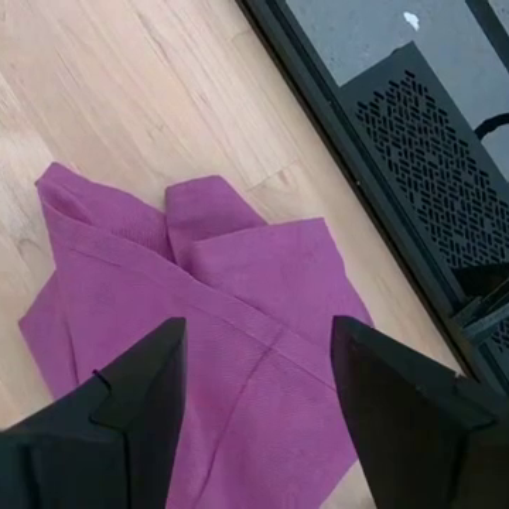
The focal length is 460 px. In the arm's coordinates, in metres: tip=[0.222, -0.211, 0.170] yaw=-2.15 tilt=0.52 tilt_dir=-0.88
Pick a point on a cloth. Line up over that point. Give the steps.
Cloth: at (212, 304)
Going straight down, the gripper lands at: (182, 326)
Offset right in the image ≈ 0.013 m
Offset up in the image ≈ 0.012 m
Image right, in the arm's axes = (cos(yaw), sin(yaw)) = (cos(-2.15), sin(-2.15)) = (-0.547, -0.837)
Image up, in the arm's axes = (-sin(yaw), cos(yaw)) = (0.837, -0.547)
Move = offset right × image right + offset up × image up = 0.013 × (-0.547, -0.837) + 0.012 × (0.837, -0.547) = (0.003, -0.017) m
Target = tip + move = (0.222, -0.211) + (0.003, -0.017) = (0.225, -0.228) m
Distance to move = √(0.003² + (-0.017)²) = 0.017 m
Lined up before the move (within 0.02 m)? 0.017 < 0.02, so yes
